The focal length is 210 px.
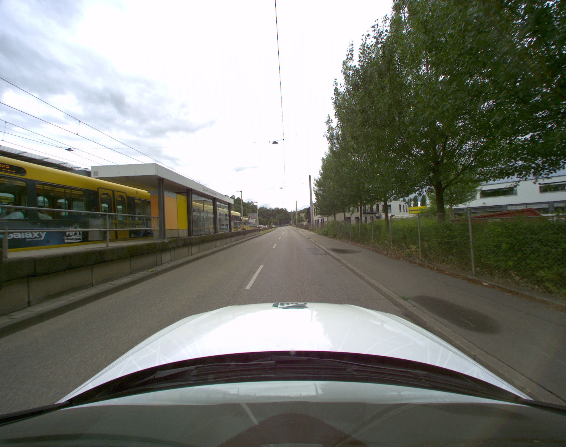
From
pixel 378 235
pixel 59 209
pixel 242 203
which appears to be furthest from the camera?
pixel 242 203

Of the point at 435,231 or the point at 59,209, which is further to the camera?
the point at 435,231

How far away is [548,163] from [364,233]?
927cm

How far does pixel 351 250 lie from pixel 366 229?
2575 millimetres

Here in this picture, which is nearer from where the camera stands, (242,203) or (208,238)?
(208,238)

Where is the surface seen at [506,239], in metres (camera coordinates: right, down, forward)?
(4.34, 0.33, 4.18)

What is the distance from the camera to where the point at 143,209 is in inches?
542

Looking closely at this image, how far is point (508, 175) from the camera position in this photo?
5.11 m

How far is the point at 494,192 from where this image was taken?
39.5 meters

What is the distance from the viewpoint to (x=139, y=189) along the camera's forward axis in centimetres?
1048

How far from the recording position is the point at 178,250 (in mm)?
8973

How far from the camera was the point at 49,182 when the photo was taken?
648cm

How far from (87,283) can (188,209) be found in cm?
585

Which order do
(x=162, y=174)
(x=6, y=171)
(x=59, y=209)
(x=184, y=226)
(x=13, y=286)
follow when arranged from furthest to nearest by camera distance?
(x=184, y=226), (x=162, y=174), (x=6, y=171), (x=59, y=209), (x=13, y=286)

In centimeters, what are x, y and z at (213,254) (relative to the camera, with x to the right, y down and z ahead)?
(-393, 169, 1129)

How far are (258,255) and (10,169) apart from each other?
840 cm

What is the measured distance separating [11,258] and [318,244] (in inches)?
518

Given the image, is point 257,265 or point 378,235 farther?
point 378,235

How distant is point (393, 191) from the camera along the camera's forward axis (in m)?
8.70

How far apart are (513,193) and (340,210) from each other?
35.2 m

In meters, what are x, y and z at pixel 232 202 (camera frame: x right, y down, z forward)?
(-4.57, -1.63, 17.58)

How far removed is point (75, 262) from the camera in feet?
14.8

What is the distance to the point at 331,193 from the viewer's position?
19.3 metres
